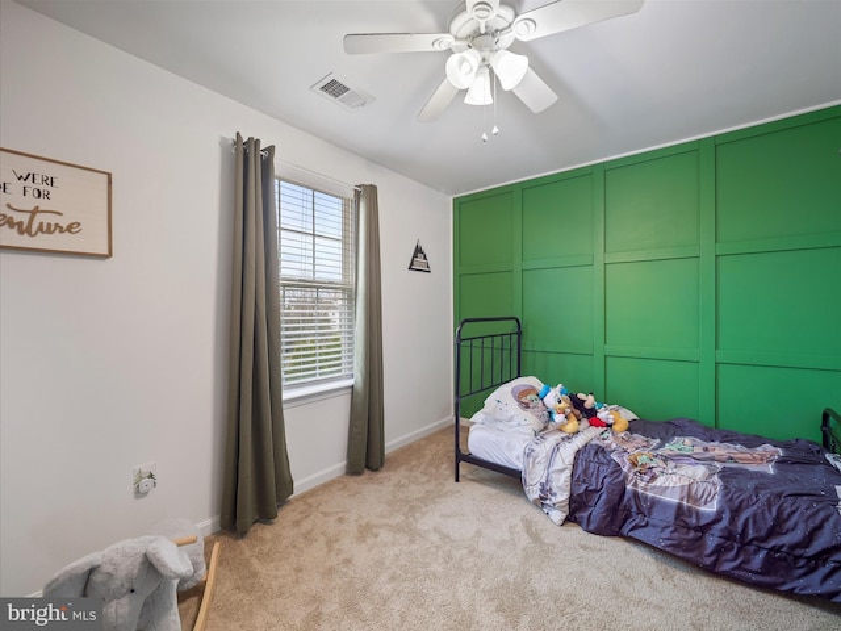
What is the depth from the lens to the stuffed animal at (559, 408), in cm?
245.2
